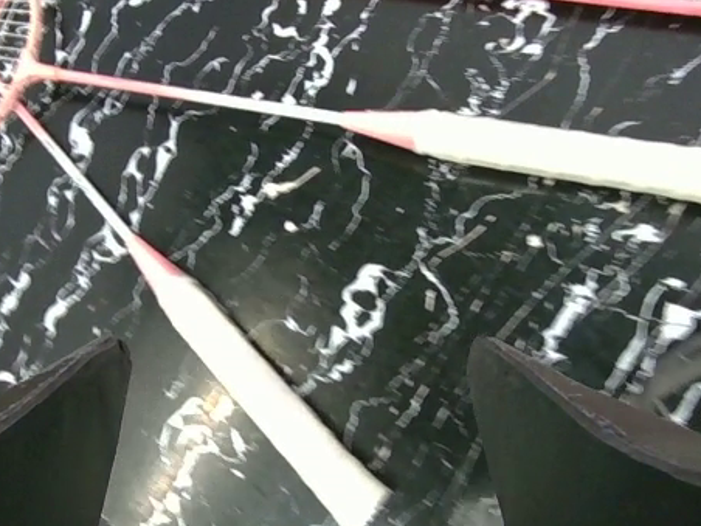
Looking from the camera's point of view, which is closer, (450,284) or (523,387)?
(523,387)

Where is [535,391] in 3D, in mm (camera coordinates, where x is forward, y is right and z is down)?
(109, 32, 23)

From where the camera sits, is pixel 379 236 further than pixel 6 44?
No

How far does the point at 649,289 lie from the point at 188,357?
251mm

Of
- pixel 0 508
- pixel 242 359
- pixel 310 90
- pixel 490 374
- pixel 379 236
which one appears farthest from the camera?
pixel 310 90

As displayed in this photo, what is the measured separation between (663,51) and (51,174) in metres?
0.38

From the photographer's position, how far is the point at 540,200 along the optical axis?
34.4cm

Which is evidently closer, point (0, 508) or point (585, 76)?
point (0, 508)

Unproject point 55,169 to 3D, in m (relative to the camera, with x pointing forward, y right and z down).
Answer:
(0.386, -0.195, -0.062)

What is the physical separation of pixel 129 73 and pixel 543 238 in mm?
283

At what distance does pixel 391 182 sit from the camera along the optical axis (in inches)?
14.03

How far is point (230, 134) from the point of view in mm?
377

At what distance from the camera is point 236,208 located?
0.36m

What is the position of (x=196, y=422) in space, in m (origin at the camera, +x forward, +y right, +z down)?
(0.333, -0.087, 0.090)

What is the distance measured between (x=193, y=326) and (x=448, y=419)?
0.475 ft

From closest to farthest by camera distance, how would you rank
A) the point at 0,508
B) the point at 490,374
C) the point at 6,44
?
the point at 0,508, the point at 490,374, the point at 6,44

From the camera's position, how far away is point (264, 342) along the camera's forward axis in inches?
13.41

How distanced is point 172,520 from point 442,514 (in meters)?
0.14

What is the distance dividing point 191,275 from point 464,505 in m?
0.20

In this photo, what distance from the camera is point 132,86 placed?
37.4cm

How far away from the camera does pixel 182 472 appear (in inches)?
12.88

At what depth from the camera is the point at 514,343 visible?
326mm

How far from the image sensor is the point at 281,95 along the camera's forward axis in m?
0.38
